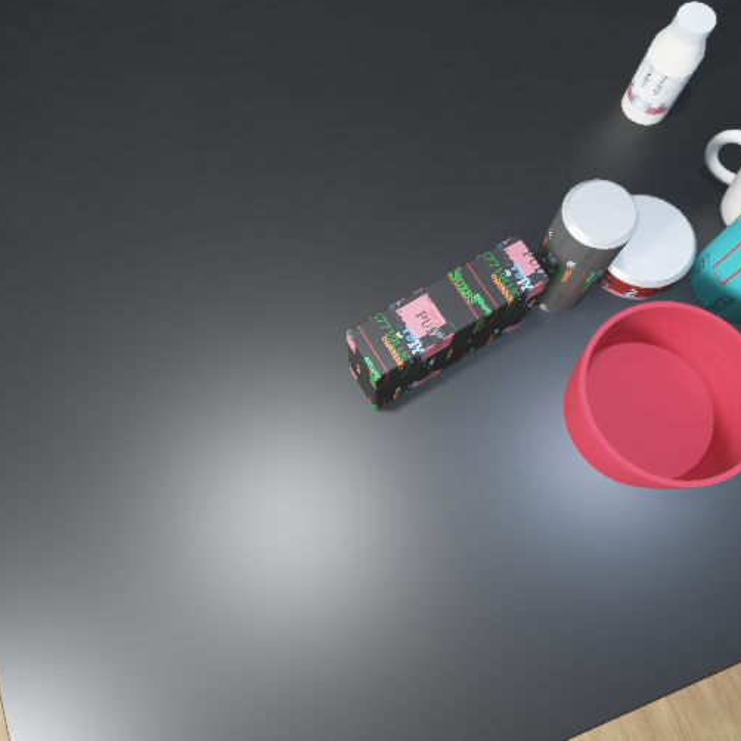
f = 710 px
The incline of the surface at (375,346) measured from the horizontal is 0°.
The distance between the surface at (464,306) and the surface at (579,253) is 9 cm.
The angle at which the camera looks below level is 75°.
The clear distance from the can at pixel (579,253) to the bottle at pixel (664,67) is 16 cm.
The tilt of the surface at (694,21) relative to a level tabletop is 0°.
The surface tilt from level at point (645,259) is 0°.
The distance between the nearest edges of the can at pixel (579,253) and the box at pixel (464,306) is 2 cm.
